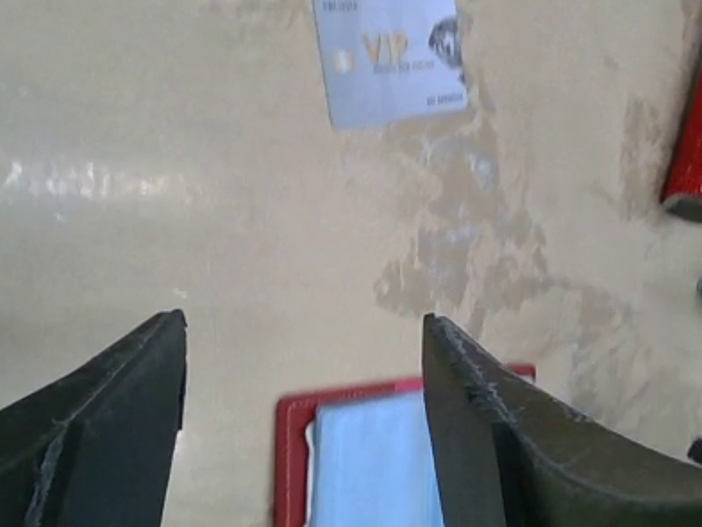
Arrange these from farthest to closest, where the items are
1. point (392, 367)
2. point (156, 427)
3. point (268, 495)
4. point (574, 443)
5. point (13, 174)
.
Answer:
point (392, 367)
point (268, 495)
point (13, 174)
point (156, 427)
point (574, 443)

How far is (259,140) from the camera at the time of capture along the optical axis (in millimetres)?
249

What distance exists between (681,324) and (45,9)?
44.9cm

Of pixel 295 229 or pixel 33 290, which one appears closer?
pixel 33 290

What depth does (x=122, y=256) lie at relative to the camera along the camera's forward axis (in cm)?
21.7

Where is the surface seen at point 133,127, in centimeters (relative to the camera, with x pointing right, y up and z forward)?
(-6.9, 4.3, 21.7)

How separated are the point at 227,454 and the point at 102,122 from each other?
0.396 ft

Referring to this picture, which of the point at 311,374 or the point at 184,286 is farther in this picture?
the point at 311,374

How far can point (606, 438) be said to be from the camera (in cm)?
8.4

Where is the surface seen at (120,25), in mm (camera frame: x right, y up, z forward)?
(-72, 75, 212)

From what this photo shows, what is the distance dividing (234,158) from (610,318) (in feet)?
0.90

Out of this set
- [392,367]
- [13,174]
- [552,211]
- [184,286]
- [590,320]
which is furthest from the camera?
[590,320]

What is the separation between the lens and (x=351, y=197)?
28.0cm

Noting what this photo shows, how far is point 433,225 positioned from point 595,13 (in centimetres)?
18.8

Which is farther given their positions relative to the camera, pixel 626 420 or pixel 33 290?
pixel 626 420

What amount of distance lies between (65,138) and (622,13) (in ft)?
1.16

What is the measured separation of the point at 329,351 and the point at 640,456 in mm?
203

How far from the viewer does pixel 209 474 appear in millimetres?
243

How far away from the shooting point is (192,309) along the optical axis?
235 mm

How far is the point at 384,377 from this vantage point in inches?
11.72

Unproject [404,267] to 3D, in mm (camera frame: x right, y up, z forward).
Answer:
(23, -1, 302)

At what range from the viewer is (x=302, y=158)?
262 millimetres

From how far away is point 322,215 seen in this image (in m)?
0.27
